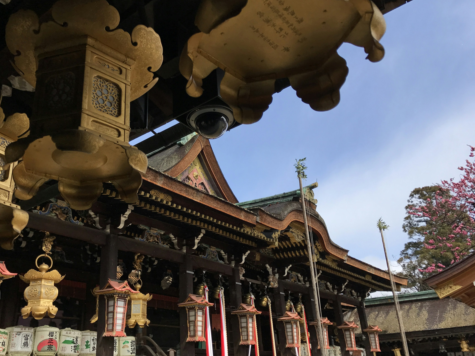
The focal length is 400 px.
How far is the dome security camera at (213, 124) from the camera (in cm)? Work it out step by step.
Opposite edges: (187, 120), (233, 120)
Physical size: about 34.8 cm
Size in pixels = 233 - 187 = 46 px
Distance = focal length * physical size / size in pixels = 400 * 34.8 / 46 = 302.6 cm
